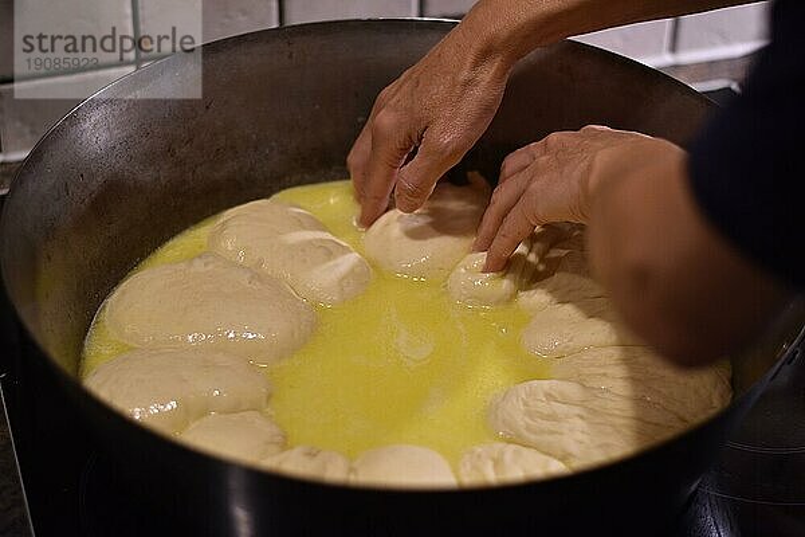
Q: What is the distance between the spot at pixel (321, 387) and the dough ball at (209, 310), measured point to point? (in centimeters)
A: about 7.7 cm
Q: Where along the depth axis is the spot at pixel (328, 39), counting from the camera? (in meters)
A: about 0.921 m
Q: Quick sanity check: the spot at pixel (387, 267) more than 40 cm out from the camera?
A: yes
